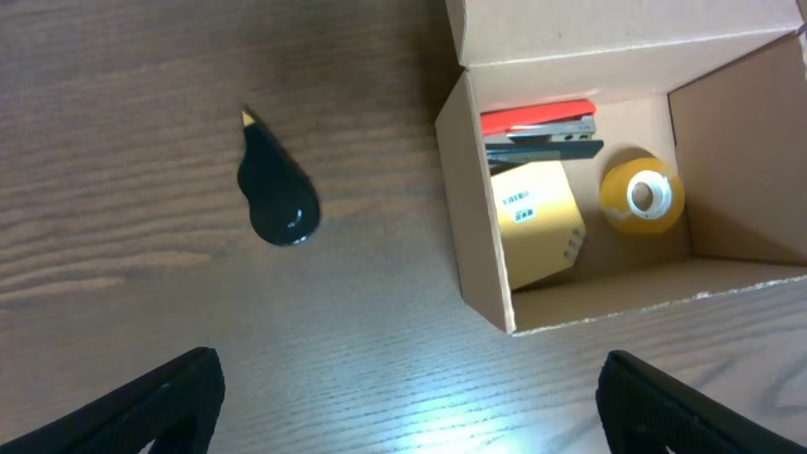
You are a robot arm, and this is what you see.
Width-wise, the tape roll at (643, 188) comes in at 0.059 metres.
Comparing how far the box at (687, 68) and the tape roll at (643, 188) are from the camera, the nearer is the box.
